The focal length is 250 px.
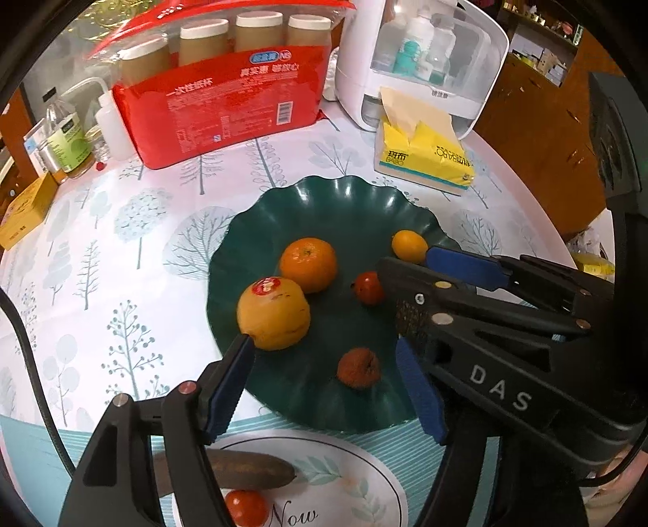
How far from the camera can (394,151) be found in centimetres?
27.2

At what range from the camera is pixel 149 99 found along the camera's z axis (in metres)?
0.171

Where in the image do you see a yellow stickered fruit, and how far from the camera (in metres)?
[273,313], 0.153 metres

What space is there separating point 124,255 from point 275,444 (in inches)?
9.67

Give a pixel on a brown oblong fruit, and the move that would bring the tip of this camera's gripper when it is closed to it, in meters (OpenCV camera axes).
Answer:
(247, 470), offset (-0.050, 0.097, -0.007)

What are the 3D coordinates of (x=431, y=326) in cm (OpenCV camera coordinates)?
(3.1, 1.5, 6.6)

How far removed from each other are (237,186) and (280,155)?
8.0cm

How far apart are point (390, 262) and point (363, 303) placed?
8.7 centimetres

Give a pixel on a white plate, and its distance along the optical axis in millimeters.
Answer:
(365, 487), 146 millimeters

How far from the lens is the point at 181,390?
2.90 inches

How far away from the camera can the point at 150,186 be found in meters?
0.261

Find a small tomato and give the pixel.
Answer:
[245,507]

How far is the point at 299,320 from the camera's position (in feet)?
0.522

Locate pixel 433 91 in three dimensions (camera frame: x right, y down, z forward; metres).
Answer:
(0.164, -0.272, 0.269)

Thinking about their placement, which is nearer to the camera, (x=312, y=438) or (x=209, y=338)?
(x=312, y=438)

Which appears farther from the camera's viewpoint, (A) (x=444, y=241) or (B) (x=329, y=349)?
(A) (x=444, y=241)

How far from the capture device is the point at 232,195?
26.4cm

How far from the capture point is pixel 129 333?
0.178m

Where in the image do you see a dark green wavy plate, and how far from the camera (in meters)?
(357, 211), 0.256 meters

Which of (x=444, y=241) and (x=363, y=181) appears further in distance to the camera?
(x=363, y=181)

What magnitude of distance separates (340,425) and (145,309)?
0.650 feet

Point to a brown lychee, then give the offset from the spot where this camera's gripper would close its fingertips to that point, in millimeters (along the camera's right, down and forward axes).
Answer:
(359,368), offset (26, 31, 35)

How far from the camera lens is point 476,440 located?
5.0 centimetres
